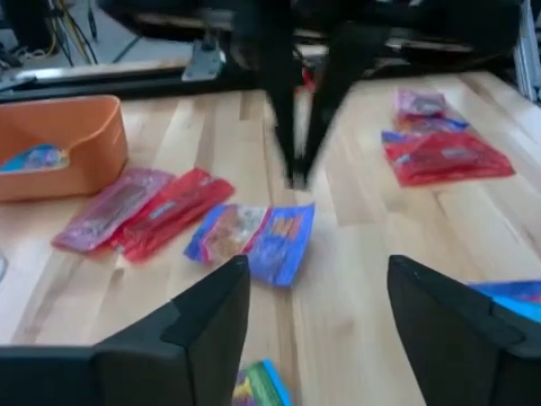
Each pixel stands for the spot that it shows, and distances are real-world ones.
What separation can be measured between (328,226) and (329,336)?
3.85 inches

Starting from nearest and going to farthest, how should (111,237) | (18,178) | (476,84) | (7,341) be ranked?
(7,341) < (111,237) < (18,178) < (476,84)

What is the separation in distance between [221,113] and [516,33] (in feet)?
1.195

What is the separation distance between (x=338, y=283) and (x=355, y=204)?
3.41 inches

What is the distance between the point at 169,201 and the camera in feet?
1.066

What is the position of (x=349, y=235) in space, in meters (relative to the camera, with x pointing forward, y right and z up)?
(0.283, 0.062, -0.025)

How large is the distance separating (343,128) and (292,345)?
273 mm

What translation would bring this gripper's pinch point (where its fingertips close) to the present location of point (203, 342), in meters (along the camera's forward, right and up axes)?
(-0.045, -0.027, -0.004)

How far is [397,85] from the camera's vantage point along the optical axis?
0.498 m

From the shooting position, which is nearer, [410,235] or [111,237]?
[410,235]

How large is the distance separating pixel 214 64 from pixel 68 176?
0.984ft

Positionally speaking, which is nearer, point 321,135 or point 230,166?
point 321,135

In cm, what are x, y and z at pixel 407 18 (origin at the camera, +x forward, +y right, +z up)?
(16.2, 6.2, 8.3)

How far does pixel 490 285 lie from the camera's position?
0.220 m

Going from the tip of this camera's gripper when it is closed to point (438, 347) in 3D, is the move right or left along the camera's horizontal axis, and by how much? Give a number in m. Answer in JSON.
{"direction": "right", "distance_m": 0.020}

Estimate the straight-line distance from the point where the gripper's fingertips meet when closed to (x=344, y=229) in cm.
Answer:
18.5

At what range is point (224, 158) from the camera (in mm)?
387

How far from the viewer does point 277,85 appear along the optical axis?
0.566ft

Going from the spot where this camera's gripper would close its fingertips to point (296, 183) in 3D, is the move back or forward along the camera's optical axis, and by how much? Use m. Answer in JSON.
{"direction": "forward", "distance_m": 0.083}

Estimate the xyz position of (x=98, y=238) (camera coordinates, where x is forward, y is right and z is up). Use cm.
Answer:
(30.1, -13.9, -2.9)

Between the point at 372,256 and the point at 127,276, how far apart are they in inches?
7.06

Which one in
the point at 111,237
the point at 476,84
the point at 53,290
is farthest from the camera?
the point at 476,84

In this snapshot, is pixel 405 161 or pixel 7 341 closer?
pixel 7 341

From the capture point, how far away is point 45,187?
34.1 cm

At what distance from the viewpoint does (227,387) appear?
8.0 cm

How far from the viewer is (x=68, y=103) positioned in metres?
0.390

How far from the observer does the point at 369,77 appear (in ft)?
1.690
